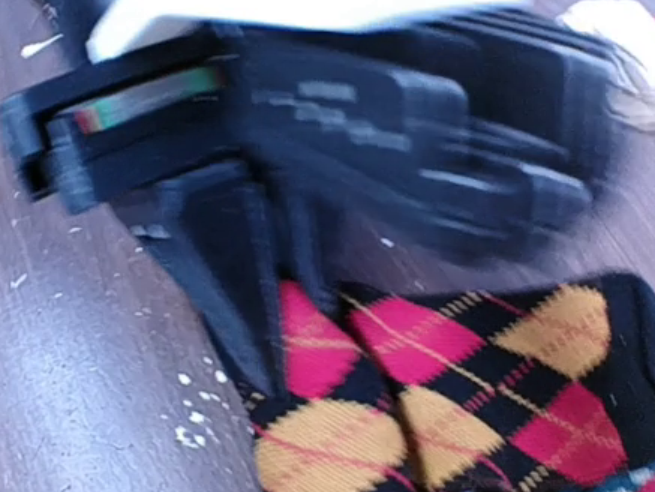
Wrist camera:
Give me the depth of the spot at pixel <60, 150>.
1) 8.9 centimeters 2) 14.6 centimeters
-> 1
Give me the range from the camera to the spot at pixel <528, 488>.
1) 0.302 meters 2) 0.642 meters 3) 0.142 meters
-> 3
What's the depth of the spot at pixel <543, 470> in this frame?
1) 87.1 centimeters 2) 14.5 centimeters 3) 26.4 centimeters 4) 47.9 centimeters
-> 2
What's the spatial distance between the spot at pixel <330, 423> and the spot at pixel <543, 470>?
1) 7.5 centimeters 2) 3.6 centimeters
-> 1
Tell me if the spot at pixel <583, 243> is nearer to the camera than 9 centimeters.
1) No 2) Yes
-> 1
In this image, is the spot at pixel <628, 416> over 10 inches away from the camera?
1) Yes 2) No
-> 2
